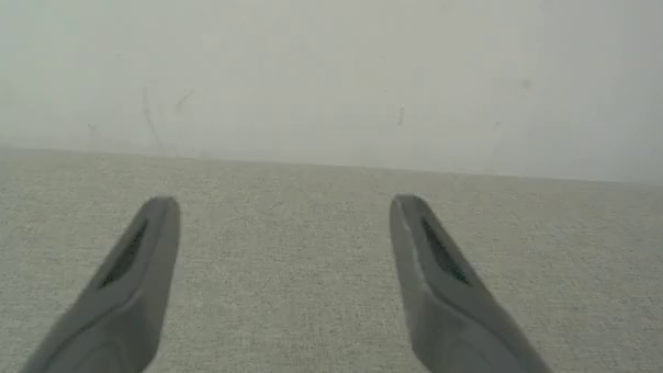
[INFO] pixel (329,337) observed depth: 0.279m
[INFO] deeper object, pixel (588,358) vs pixel (54,31): pixel (54,31)
[INFO] nearest pick (pixel (395,338), pixel (298,237)): pixel (395,338)
[INFO] further back: pixel (356,12) or pixel (605,361): pixel (356,12)
